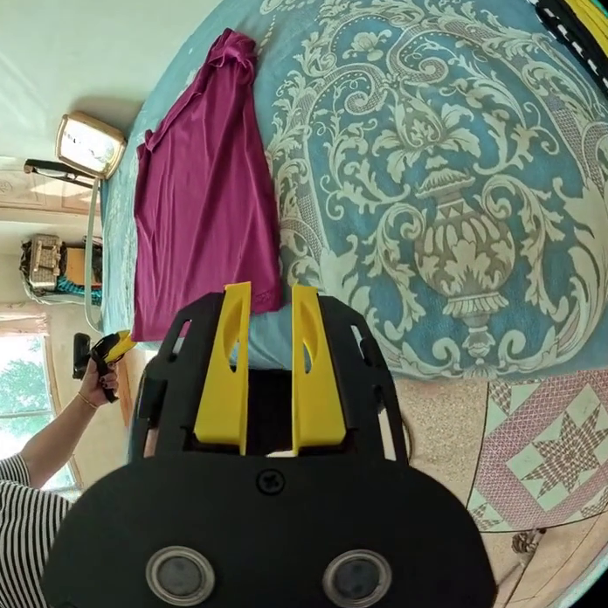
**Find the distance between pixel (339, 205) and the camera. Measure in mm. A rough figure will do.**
238 mm

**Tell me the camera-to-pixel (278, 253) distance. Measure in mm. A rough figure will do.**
287 mm

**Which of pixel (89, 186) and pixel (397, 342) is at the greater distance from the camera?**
pixel (89, 186)

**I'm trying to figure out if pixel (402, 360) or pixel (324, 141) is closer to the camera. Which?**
pixel (402, 360)

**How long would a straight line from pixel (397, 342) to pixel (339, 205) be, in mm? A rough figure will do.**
144 mm

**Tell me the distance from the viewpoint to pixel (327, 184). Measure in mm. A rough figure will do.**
246 mm

